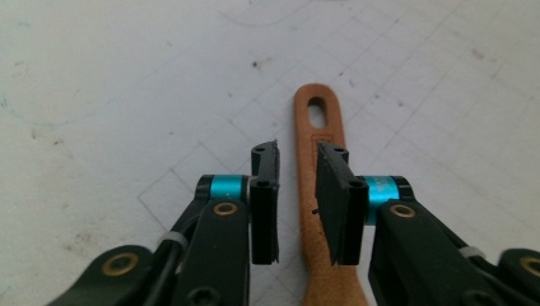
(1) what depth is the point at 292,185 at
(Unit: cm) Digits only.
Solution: 13.6
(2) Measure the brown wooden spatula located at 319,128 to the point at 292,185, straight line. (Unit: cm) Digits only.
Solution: 3.2
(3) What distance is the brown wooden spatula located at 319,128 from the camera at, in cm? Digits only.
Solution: 14.2
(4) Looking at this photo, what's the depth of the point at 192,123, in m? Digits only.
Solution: 0.150
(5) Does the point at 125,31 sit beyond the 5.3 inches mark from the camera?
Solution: Yes
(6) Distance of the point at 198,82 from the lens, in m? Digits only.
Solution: 0.162
